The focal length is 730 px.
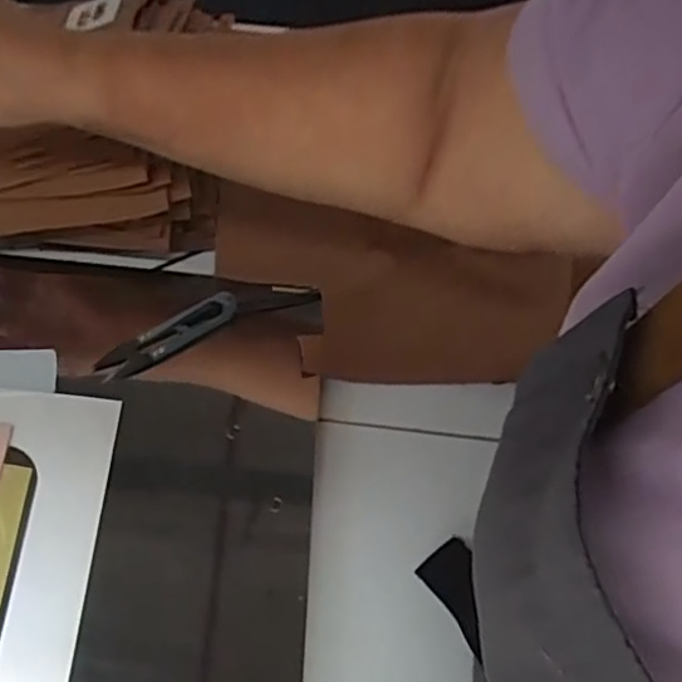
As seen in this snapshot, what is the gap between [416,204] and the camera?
43.1cm

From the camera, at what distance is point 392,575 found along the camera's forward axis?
42.7cm

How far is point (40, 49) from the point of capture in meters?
0.410

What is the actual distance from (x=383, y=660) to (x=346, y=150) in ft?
0.893

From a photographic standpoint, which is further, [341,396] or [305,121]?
[341,396]

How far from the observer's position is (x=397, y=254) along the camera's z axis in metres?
0.578

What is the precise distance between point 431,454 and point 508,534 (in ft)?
0.731

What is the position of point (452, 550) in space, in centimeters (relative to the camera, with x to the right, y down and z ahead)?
(6.5, 12.5, 43.5)

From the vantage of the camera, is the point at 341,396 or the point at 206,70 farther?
the point at 341,396

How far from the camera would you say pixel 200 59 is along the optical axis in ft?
1.377

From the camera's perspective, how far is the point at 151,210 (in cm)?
50.2

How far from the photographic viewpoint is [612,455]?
0.787 ft

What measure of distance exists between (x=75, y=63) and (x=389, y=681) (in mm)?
375

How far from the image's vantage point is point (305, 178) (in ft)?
1.431

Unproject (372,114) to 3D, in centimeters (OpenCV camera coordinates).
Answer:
(1.1, -10.7, 39.8)

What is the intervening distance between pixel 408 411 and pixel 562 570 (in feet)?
0.948

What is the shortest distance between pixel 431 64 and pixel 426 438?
215mm

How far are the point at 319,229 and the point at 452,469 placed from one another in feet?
0.684

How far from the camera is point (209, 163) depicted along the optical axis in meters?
0.444

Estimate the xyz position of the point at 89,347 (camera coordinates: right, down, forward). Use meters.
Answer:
(-0.213, 0.004, 0.604)
